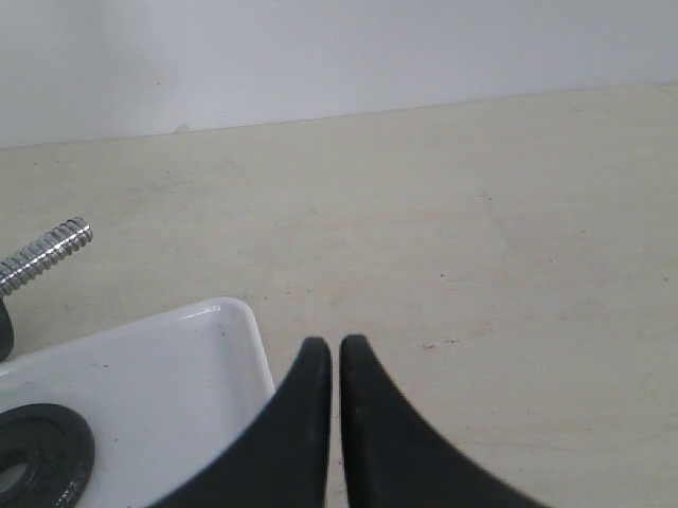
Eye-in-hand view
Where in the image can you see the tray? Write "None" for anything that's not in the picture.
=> (171, 361)
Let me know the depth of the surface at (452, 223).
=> 46 cm
